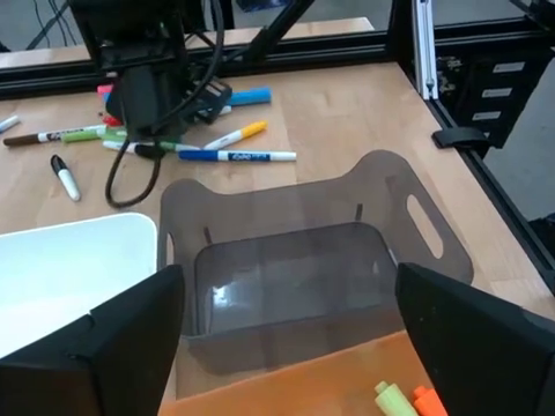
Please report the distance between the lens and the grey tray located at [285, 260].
336 millimetres
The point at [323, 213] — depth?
350 millimetres
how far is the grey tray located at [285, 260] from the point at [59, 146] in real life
342 millimetres
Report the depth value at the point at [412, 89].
522 millimetres
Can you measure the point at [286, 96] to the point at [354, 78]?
107 millimetres
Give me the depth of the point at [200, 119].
474 millimetres
